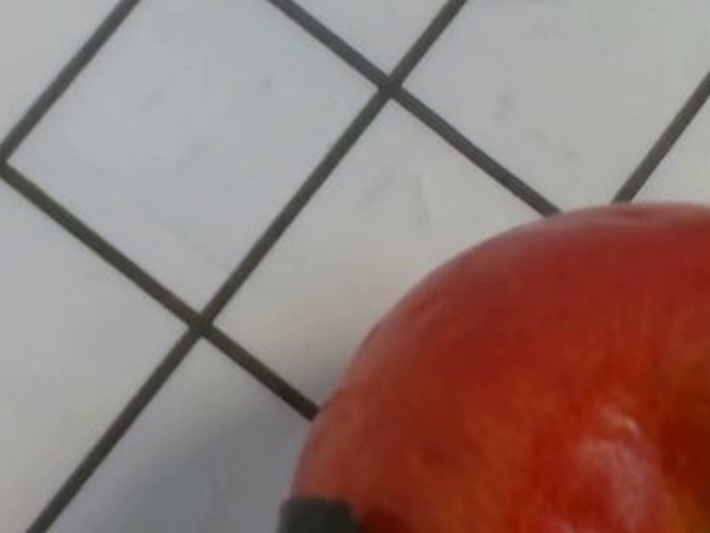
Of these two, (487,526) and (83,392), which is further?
(83,392)

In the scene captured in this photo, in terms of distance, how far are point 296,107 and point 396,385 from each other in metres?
0.074

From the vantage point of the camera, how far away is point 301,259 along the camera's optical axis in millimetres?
168

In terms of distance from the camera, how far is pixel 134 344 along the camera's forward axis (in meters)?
0.166

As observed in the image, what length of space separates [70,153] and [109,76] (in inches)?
0.49

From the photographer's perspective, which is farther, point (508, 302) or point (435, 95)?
point (435, 95)

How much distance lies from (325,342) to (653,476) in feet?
0.250

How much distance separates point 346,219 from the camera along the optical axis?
0.169 meters

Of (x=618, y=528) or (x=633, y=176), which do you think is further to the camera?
(x=633, y=176)

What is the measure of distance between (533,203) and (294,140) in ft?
0.118

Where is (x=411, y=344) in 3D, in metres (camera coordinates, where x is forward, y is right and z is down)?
(0.106, 0.005, 0.007)

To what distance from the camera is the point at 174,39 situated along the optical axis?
6.64 inches

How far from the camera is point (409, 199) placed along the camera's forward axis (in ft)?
0.561

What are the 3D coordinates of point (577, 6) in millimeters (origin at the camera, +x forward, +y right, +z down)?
(176, 32, -37)

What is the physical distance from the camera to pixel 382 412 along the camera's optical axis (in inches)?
4.11

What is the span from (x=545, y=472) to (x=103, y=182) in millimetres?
94

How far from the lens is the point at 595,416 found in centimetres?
9.6

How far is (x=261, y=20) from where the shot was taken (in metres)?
0.170

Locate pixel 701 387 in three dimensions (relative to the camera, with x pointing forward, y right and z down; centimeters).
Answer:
(9.8, 2.8, 1.0)

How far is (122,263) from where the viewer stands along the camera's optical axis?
0.167 metres

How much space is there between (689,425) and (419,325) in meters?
0.025
